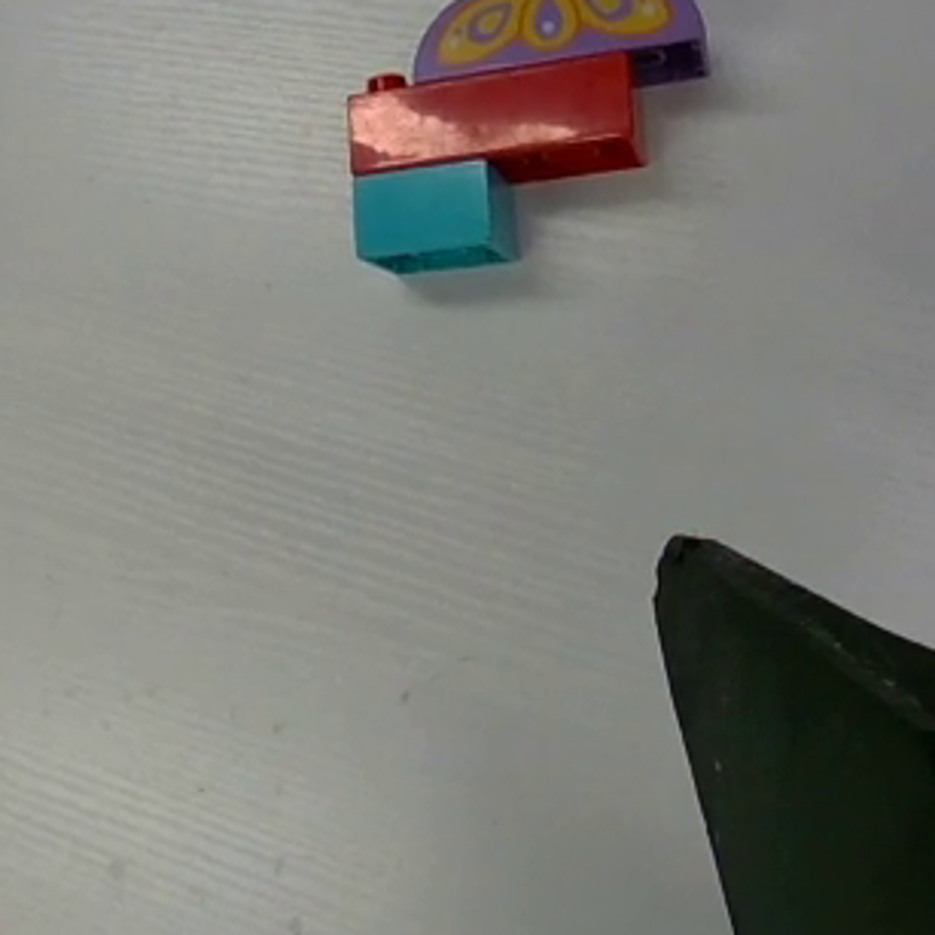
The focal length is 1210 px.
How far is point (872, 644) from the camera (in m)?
0.104
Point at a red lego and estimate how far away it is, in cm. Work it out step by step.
Position in the image: (549, 123)
Edges: (351, 138), (636, 110)
Span in pixels = √((636 - 351)² + (138 - 110)²) = 286 px
Real span ≈ 6.3 cm
Distance = focal length × real span / span in pixels = 1210 × 6.3 / 286 = 26.7 cm
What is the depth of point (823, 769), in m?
0.099
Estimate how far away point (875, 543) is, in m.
0.262
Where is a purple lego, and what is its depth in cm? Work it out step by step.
Position in the image: (631, 10)
Edges: (438, 19), (703, 26)
Span in pixels = √((703 - 438)² + (26 - 19)²) = 265 px
Real span ≈ 5.7 cm
Distance = focal length × real span / span in pixels = 1210 × 5.7 / 265 = 26.0 cm
